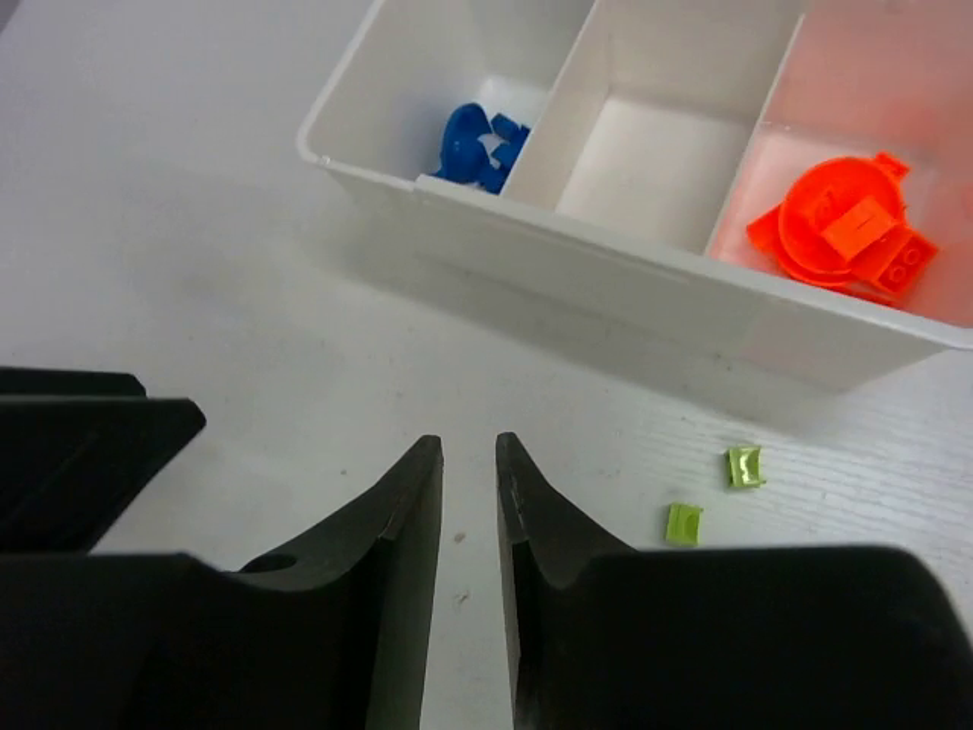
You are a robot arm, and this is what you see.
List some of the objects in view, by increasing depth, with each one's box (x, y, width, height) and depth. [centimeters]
1. orange plastic part: [746, 154, 192, 149], 23.8 cm
2. small green block: [666, 503, 38, 43], 24.7 cm
3. small green block: [727, 446, 39, 42], 24.9 cm
4. white divided bin: [298, 0, 675, 388], 30.7 cm
5. blue plastic part: [435, 137, 55, 47], 31.8 cm
6. blue plastic part: [493, 143, 28, 29], 31.9 cm
7. blue plastic part: [444, 103, 49, 37], 31.9 cm
8. blue plastic part: [477, 164, 31, 31], 32.5 cm
9. blue plastic part: [491, 114, 40, 35], 33.0 cm

